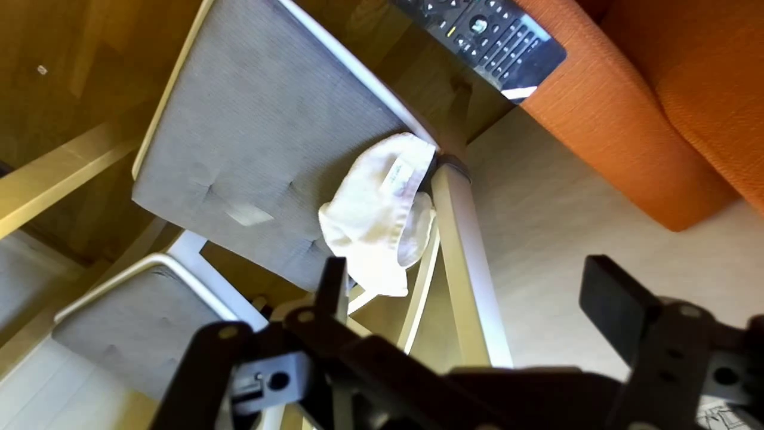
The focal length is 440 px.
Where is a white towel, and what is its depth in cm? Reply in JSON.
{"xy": [373, 209], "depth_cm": 60.6}
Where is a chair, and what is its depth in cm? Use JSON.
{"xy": [262, 125], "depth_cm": 63.4}
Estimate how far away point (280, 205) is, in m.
0.716
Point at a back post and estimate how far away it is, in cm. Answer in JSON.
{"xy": [469, 257], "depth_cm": 49.7}
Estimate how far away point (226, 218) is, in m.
0.742
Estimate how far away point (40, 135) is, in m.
1.193
